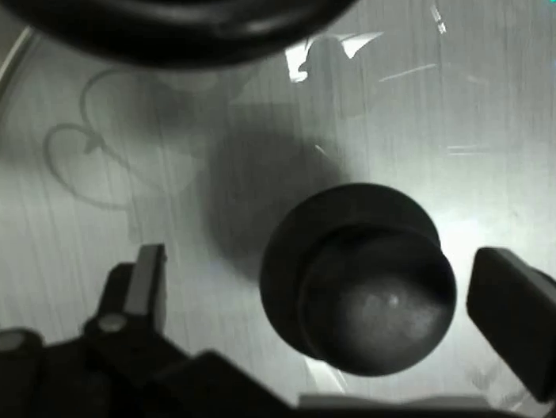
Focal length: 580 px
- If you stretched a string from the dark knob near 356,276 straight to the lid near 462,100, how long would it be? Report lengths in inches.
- About 3.6 in
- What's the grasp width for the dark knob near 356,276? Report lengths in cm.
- About 5.3 cm
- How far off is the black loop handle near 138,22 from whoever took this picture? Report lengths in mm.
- About 80 mm
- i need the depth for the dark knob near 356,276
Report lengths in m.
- About 0.157 m
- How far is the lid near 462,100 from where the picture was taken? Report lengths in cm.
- About 20.8 cm
